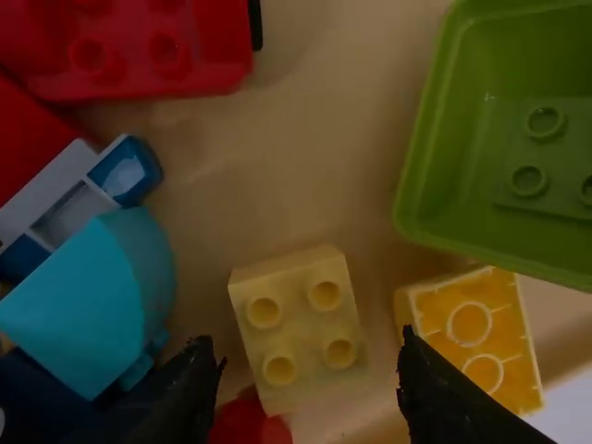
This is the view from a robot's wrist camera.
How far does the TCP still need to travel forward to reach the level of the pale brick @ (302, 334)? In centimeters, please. 0.6 cm
